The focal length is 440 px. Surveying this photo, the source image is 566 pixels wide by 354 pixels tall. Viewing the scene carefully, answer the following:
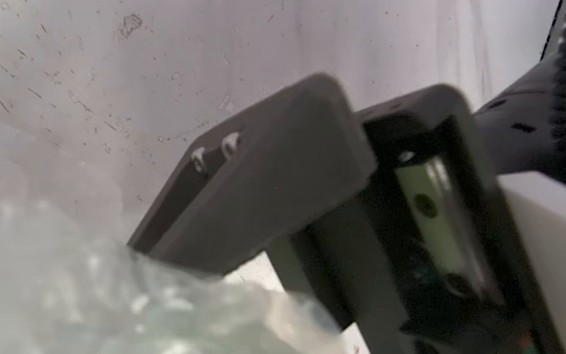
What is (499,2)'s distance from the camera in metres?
0.394

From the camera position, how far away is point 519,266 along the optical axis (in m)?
0.106

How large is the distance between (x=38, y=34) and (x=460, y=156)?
0.218 meters

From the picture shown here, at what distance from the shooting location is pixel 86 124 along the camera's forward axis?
0.755ft

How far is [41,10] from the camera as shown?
0.748 feet

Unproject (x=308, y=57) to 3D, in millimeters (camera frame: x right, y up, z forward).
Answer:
(13, 70, 303)

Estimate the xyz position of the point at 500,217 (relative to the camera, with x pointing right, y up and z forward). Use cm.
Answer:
(4.5, -0.9, 10.4)

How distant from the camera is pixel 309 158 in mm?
91

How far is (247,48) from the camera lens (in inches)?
11.15

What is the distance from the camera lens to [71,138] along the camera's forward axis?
0.739 ft

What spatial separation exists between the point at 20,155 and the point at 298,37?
0.598 feet

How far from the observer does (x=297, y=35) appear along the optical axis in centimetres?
30.2

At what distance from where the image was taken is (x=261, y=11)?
0.291m

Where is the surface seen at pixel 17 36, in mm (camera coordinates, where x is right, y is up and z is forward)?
(-139, 69, 220)
